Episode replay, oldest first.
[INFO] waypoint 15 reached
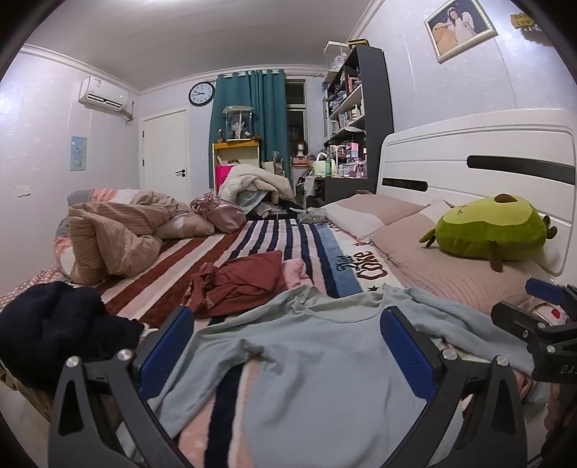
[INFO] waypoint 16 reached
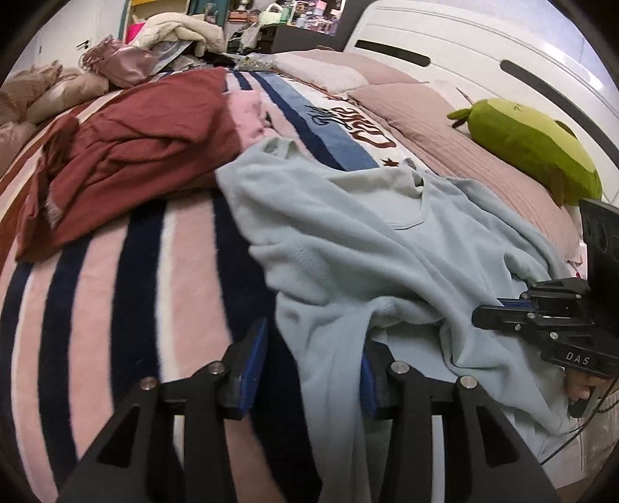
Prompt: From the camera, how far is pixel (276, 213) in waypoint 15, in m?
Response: 1.99

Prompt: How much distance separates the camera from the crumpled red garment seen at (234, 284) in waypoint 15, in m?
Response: 0.49

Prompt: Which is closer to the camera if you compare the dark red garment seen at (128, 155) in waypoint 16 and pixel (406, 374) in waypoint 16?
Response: pixel (406, 374) in waypoint 16

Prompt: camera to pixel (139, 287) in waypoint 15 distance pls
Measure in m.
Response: 0.56

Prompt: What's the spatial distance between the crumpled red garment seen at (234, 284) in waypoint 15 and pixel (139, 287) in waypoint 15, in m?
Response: 0.33

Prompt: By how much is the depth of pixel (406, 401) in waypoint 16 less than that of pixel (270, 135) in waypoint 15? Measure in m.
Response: 2.67

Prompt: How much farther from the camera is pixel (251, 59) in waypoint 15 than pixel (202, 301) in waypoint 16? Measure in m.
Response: 2.13

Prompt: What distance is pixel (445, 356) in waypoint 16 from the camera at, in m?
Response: 0.13

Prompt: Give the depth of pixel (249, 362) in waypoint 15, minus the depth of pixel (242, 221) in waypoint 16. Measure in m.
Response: 0.18

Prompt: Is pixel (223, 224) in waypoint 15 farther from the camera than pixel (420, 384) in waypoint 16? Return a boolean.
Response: true

